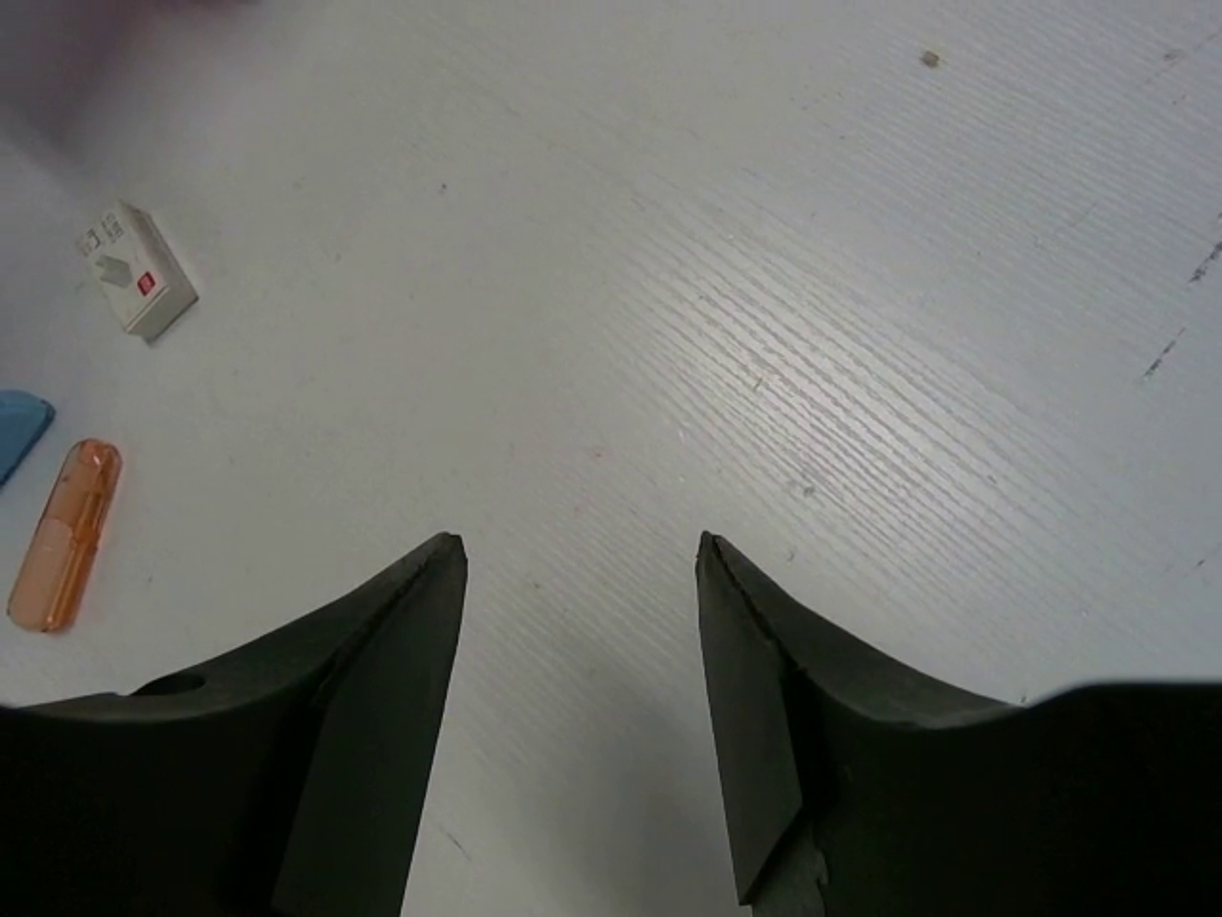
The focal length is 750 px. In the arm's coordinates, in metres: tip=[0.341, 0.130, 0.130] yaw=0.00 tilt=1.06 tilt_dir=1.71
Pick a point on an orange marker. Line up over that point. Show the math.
Orange marker: at (58, 564)
Spot straight below the gripper: (676, 569)
Gap right in the picture ≈ -0.267 m
Gap up in the picture ≈ 0.002 m
Picture right, in the arm's axes = (cos(yaw), sin(yaw)) = (cos(0.00), sin(0.00)) = (1.000, 0.000)
Picture up, in the arm's axes = (-sin(yaw), cos(yaw)) = (0.000, 1.000)
Move = gap right × picture right + gap up × picture up = -0.267 × (1.000, 0.000) + 0.002 × (0.000, 1.000) = (-0.267, 0.002) m
Target = tip + move = (0.341, 0.130) + (-0.267, 0.002) = (0.074, 0.132) m
Distance to move = √((-0.267)² + 0.002²) = 0.267 m
Lined up to begin with (within 0.02 m)? 0.267 ≥ 0.02, so no
